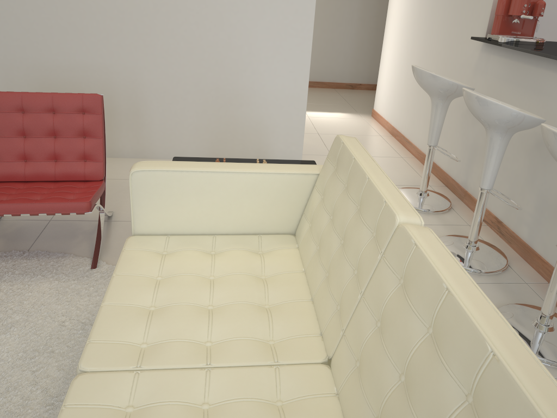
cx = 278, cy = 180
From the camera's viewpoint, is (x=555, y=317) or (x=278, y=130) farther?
(x=278, y=130)

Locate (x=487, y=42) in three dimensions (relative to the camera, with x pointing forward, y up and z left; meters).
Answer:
(3.26, 0.93, -1.42)

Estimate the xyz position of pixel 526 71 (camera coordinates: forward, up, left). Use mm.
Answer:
(3003, 683, -1549)

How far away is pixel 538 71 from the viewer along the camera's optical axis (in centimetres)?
289

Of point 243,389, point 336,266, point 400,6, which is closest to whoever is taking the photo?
point 243,389

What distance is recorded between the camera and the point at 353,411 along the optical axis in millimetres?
1207

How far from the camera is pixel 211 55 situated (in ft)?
12.8

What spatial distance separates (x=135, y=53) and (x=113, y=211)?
4.48 ft

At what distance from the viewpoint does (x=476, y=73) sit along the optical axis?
3.61 m

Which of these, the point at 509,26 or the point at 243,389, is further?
the point at 509,26

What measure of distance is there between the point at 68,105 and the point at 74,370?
4.95 feet

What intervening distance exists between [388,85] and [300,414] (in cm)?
476

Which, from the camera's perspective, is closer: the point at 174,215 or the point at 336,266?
the point at 336,266

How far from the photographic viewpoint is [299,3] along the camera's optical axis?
3807 millimetres

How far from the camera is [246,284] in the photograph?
5.81 ft

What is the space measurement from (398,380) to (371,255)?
369mm

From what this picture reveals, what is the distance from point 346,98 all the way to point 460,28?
10.3 ft

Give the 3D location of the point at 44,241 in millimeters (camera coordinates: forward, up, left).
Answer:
(2805, -354, 1364)

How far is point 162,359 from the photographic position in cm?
140

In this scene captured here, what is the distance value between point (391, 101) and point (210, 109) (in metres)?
2.31

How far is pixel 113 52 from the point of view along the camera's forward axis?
3.81 m

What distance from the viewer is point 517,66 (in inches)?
122

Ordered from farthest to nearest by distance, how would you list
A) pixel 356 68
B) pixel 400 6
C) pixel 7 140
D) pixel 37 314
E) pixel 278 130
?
pixel 356 68 > pixel 400 6 > pixel 278 130 > pixel 7 140 > pixel 37 314
